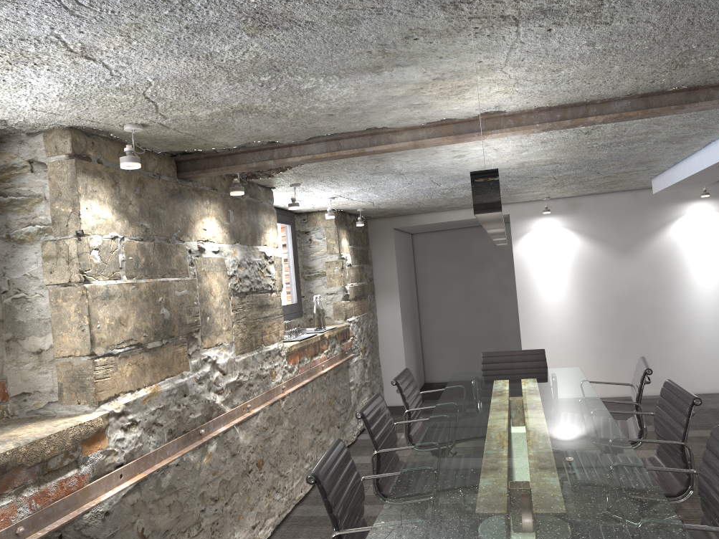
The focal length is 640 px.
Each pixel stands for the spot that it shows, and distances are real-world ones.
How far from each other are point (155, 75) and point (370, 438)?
6.44 feet

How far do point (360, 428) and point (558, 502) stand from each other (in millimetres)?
4110

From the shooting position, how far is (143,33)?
160 cm

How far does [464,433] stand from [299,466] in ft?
5.59

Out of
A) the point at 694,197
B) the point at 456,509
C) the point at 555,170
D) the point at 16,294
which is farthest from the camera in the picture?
the point at 694,197

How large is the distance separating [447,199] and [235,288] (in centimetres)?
295

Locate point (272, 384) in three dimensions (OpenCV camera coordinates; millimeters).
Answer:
(-551, 725, 4011)

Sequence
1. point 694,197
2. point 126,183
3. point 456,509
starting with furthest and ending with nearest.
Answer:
point 694,197 → point 126,183 → point 456,509

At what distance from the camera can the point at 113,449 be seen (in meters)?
2.41

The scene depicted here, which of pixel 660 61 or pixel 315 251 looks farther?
pixel 315 251

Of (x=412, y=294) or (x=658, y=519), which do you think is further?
(x=412, y=294)

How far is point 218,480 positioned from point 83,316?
1.28 meters

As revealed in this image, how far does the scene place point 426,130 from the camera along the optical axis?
113 inches

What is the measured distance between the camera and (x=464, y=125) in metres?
2.84

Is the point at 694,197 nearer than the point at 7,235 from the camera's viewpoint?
No

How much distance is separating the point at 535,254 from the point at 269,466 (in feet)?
13.4

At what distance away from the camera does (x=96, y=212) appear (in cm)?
246

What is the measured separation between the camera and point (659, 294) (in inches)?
259

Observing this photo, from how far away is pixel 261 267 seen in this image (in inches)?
158

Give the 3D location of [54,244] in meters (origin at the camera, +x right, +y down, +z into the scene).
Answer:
(-1.14, -0.09, 2.37)

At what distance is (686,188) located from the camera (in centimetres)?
549

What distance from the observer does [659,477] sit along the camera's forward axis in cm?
301

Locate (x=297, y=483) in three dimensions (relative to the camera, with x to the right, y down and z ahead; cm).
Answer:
(-42, 143, 426)
